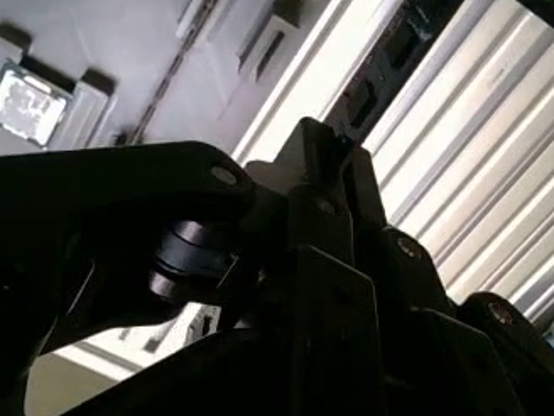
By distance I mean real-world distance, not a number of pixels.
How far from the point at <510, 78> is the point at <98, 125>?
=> Roughly 22.3 centimetres.
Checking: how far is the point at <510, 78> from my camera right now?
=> 35.1 centimetres from the camera.
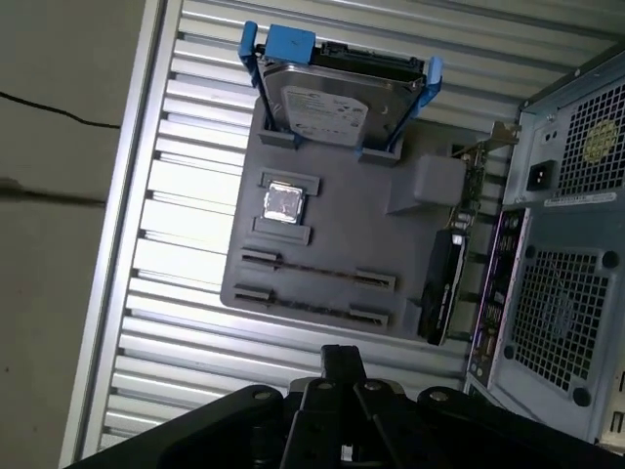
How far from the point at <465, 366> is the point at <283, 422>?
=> Roughly 32.4 centimetres.
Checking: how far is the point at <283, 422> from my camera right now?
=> 10.7 centimetres from the camera.
